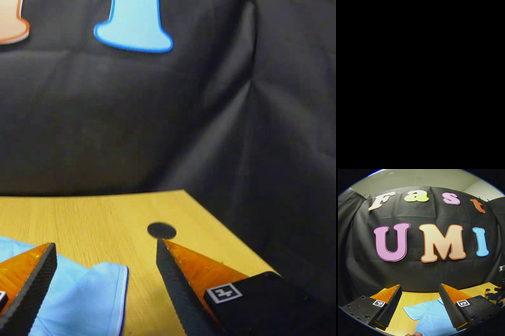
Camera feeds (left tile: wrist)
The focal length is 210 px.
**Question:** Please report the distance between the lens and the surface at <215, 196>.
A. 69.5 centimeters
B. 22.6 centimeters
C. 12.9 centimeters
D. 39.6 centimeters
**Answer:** A. 69.5 centimeters

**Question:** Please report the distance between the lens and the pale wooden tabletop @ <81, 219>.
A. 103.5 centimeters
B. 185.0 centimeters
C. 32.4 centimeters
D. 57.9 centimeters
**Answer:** C. 32.4 centimeters

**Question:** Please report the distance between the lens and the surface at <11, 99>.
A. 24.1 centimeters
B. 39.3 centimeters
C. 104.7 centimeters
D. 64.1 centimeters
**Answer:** A. 24.1 centimeters

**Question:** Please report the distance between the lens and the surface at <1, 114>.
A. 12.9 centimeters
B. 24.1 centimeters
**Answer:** B. 24.1 centimeters

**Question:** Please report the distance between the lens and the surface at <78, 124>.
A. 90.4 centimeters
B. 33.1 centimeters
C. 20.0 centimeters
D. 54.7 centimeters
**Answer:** B. 33.1 centimeters

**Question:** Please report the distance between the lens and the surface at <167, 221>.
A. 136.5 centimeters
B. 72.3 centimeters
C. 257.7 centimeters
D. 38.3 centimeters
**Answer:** D. 38.3 centimeters

